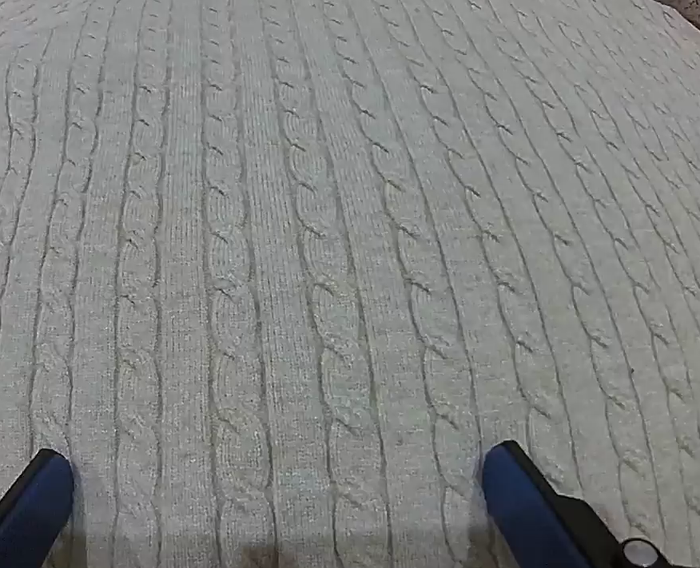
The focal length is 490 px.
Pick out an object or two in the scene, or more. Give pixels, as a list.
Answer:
- beige cable-knit sweater [280, 241]

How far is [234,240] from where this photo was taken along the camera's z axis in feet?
0.46

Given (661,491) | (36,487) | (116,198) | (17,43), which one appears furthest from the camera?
(17,43)

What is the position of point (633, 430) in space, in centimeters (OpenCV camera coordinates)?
(8.5, 4.1, 12.4)

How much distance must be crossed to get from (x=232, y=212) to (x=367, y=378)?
65 millimetres

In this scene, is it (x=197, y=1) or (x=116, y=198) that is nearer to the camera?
(x=116, y=198)

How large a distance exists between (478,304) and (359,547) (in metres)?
0.07

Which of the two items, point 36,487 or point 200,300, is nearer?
point 36,487

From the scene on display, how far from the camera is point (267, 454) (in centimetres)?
11.1

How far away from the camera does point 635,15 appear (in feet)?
0.93

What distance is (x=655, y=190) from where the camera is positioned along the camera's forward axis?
0.18m

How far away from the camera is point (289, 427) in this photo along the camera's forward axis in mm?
115

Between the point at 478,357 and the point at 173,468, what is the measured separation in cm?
8.4

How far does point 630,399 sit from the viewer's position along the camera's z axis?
12.8 cm

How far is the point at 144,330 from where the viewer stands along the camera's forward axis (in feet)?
0.40

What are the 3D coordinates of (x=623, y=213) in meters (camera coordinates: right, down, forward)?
(0.106, -0.028, 0.167)

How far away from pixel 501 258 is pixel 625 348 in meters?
0.05

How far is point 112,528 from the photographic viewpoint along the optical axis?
96 mm
